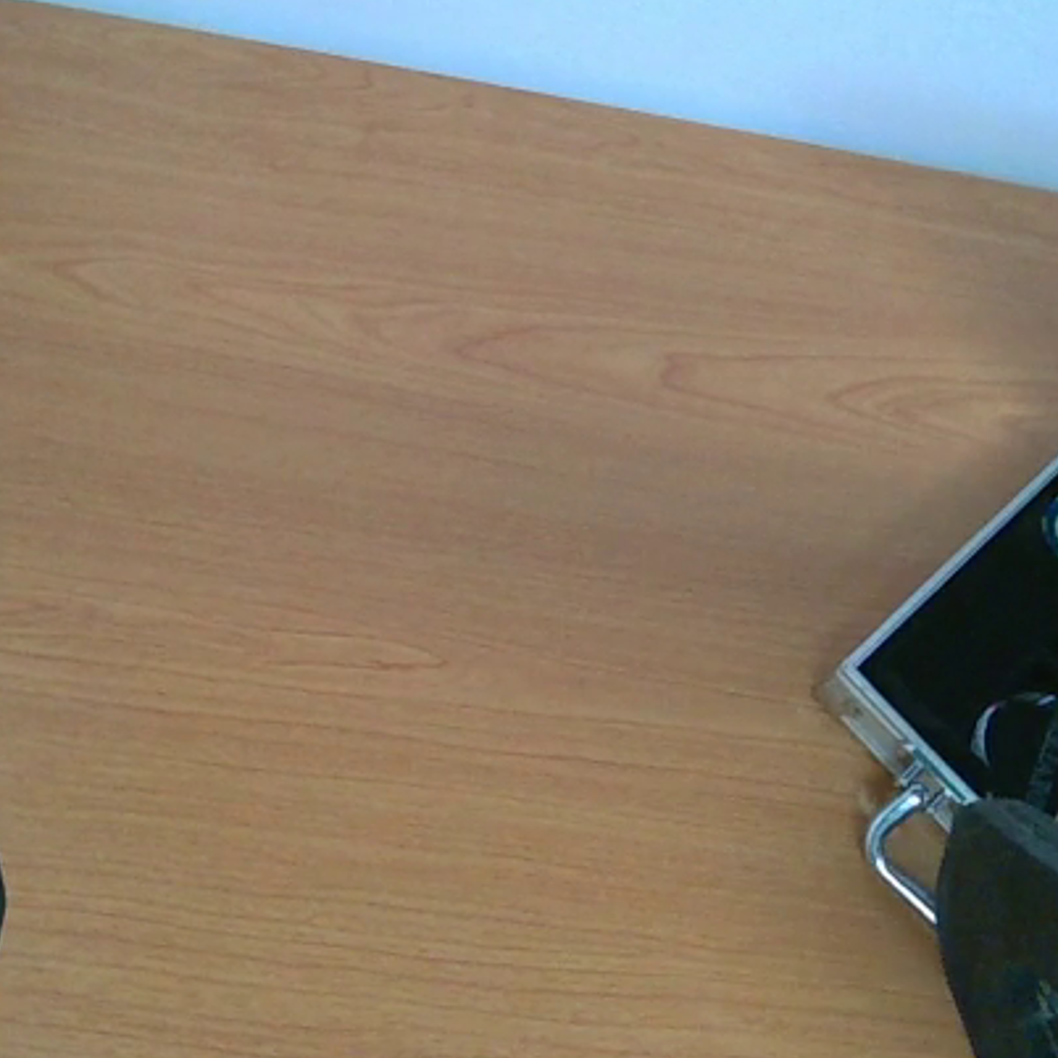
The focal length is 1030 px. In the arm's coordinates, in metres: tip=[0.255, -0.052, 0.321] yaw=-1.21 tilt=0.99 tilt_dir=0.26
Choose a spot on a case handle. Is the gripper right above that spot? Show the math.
Case handle: at (919, 796)
Spot straight below the gripper: (334, 1052)
Offset right in the picture ≈ 0.225 m
Offset up in the picture ≈ 0.089 m
Picture right, in the arm's axes = (cos(yaw), sin(yaw)) = (cos(-1.21), sin(-1.21)) = (0.353, -0.936)
Picture up, in the arm's axes = (-sin(yaw), cos(yaw)) = (0.936, 0.353)
Move = offset right × picture right + offset up × picture up = 0.225 × (0.353, -0.936) + 0.089 × (0.936, 0.353) = (0.163, -0.179) m
New position = tip + move = (0.255, -0.052) + (0.163, -0.179) = (0.418, -0.231) m
Distance to move = √(0.163² + (-0.179)²) = 0.242 m
Lined up (within 0.02 m)? 0.242 ≥ 0.02, so no
